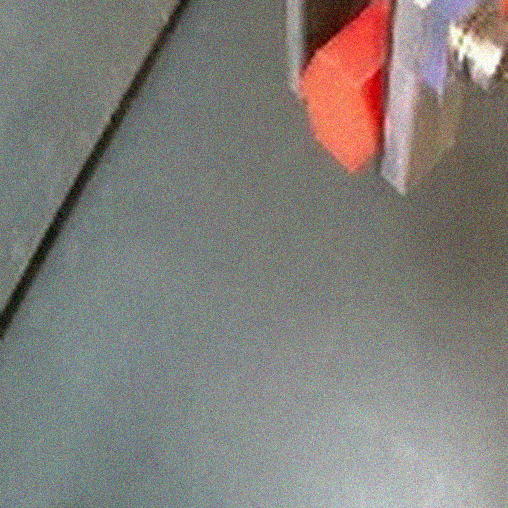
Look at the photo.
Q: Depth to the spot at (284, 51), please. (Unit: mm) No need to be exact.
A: approximately 304 mm
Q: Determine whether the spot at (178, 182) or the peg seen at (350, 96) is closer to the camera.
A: the peg seen at (350, 96)
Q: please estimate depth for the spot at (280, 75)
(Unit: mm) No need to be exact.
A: approximately 301 mm
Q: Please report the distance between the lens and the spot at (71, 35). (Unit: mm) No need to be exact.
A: approximately 311 mm
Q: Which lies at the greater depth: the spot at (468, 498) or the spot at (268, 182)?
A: the spot at (268, 182)
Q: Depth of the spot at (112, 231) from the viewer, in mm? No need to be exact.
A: approximately 312 mm
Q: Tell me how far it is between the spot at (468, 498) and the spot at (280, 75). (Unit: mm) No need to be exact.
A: approximately 163 mm
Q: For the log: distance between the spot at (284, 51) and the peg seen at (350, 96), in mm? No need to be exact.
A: approximately 171 mm
